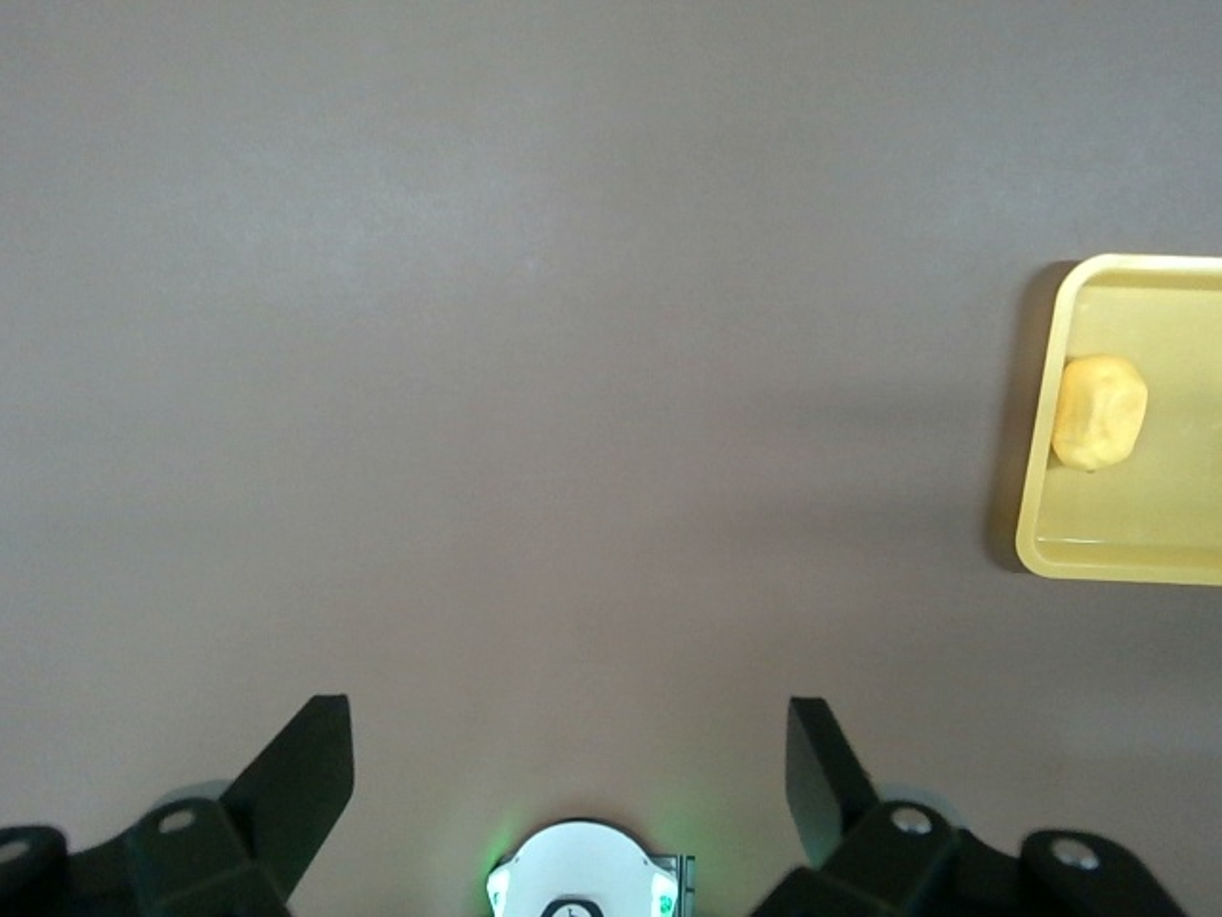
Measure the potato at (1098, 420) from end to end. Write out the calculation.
Actual size ≈ 8.8 cm
Edge pixels: (1089, 471), (1110, 357)
Apparent size = √((1110 − 1089)² + (471 − 357)²) = 116 px
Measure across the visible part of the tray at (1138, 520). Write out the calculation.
Actual size ≈ 26.2 cm
Edge pixels: (1118, 255), (1118, 579)
Apparent size = 579 − 255 = 324 px
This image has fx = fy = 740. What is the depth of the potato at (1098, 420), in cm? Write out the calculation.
Depth = focal length × actual size ÷ apparent size = 740 × 8.8 ÷ 116 = 56.1 cm
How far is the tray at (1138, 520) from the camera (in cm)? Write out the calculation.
Depth = focal length × actual size ÷ apparent size = 740 × 26.2 ÷ 324 = 59.8 cm
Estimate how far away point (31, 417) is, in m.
0.646
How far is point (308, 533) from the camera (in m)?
0.656
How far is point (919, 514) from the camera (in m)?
0.625
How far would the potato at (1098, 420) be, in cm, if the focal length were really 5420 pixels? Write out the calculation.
Depth = focal length × actual size ÷ apparent size = 5420 × 8.8 ÷ 116 = 411.2 cm
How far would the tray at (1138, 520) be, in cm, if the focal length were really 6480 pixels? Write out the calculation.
Depth = focal length × actual size ÷ apparent size = 6480 × 26.2 ÷ 324 = 524.0 cm
